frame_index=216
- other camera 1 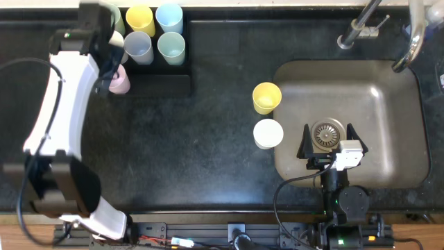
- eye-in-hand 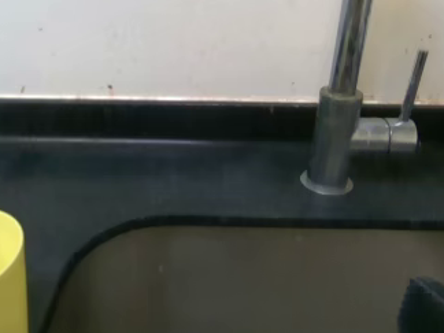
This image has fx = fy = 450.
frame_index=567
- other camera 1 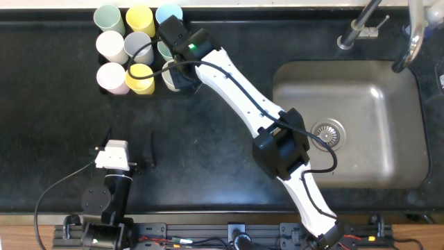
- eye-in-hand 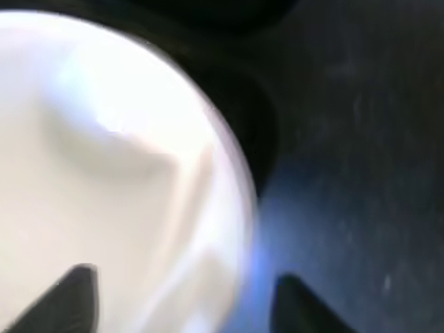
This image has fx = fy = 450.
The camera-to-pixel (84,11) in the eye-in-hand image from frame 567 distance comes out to 16 centimeters.
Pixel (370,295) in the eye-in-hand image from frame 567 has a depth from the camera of 18 centimeters.
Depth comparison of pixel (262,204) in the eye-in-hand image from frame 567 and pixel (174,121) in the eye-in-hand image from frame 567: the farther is pixel (262,204) in the eye-in-hand image from frame 567.
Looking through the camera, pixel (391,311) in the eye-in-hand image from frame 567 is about 18 centimeters away.
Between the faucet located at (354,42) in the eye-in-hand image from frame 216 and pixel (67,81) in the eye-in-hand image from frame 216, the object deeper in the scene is pixel (67,81) in the eye-in-hand image from frame 216.
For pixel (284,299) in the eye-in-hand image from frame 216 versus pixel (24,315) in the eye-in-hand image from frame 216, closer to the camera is pixel (24,315) in the eye-in-hand image from frame 216.
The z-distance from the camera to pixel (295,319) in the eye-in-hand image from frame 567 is 8 centimeters.
